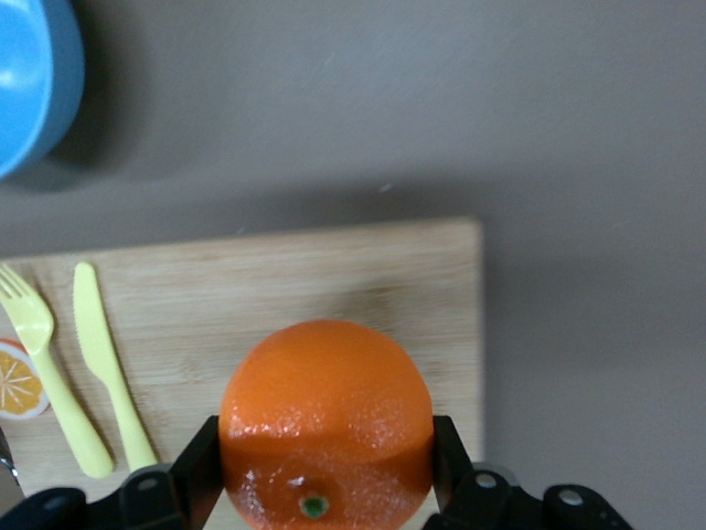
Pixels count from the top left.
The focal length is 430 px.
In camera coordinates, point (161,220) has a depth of 25 centimetres.
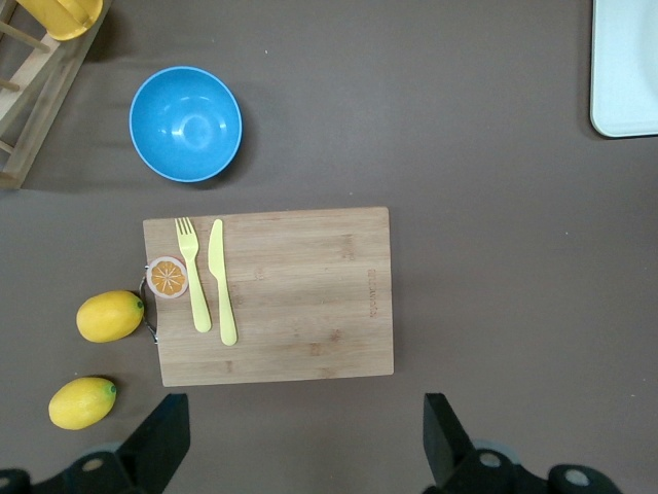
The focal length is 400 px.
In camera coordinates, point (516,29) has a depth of 52 centimetres.
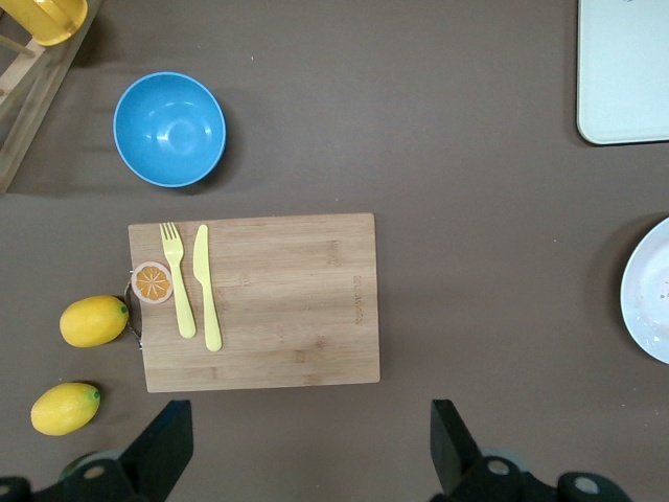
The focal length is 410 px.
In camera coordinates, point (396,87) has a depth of 53 centimetres.
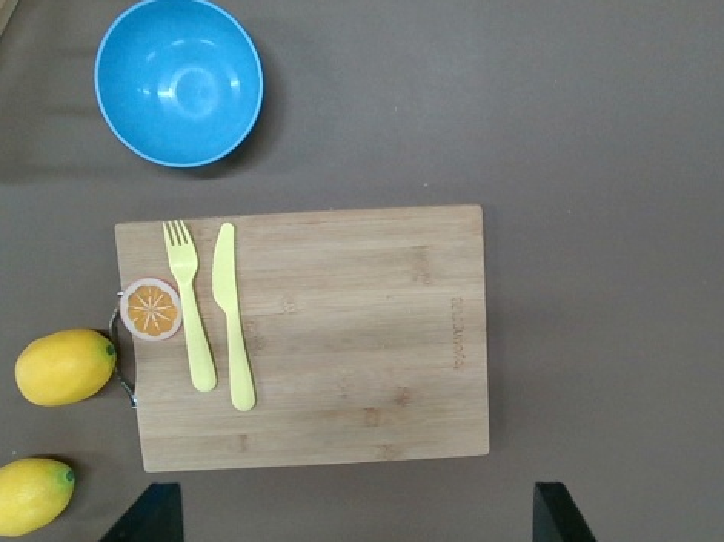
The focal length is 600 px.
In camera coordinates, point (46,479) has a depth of 55 centimetres.
